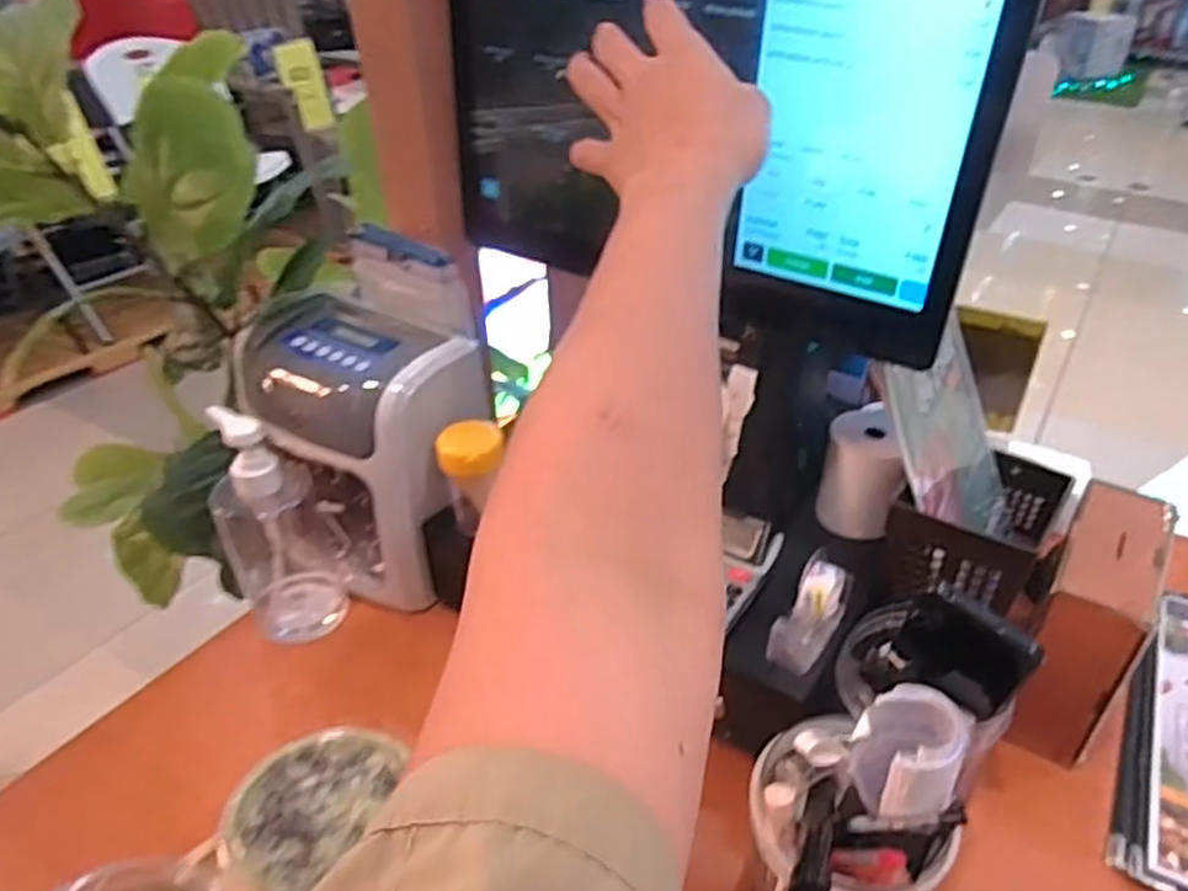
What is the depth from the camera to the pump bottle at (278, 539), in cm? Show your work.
Opposite edges: (209, 407), (324, 636)
Actual size parallel to the image plane ≈ 20.6 cm
Apparent size = √((324 − 209)² + (636 − 407)²) = 256 px
Focal length ≈ 830 px
Distance from the camera = focal length × actual size ÷ apparent size = 830 × 20.6 ÷ 256 = 66.8 cm
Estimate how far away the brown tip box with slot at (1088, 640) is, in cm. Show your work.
Opposite edges: (1138, 494), (1050, 761)
Actual size parallel to the image plane ≈ 21.1 cm
Apparent size = √((1138 − 1050)² + (761 − 494)²) = 281 px
Distance from the camera = focal length × actual size ÷ apparent size = 830 × 21.1 ÷ 281 = 62.3 cm
